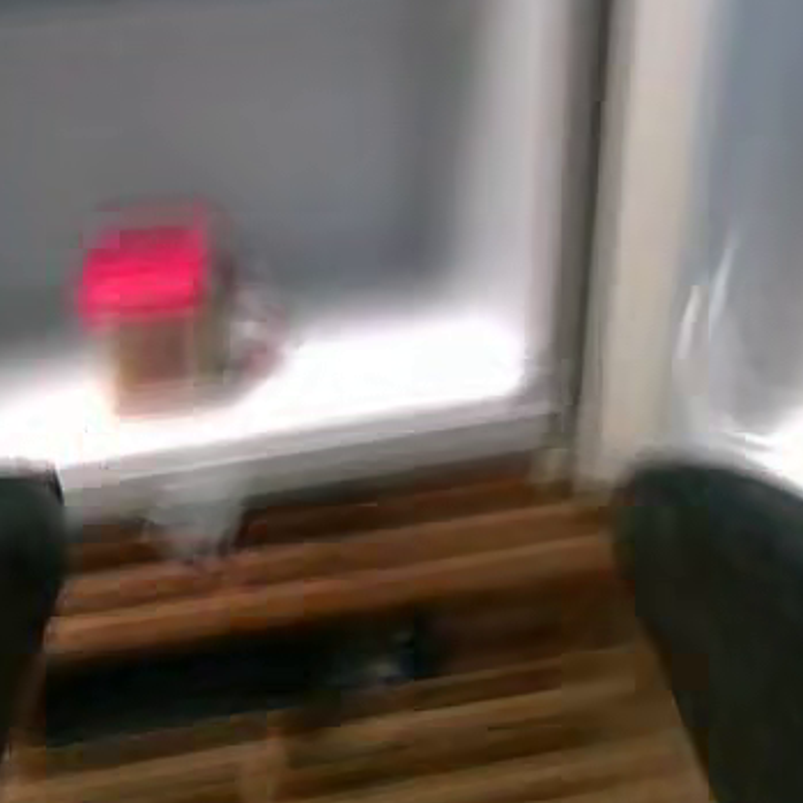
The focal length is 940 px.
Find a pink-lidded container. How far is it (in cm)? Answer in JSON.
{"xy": [153, 302], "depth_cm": 43.8}
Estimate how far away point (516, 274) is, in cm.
47.8
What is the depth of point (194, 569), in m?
0.428
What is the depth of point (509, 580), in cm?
42.6
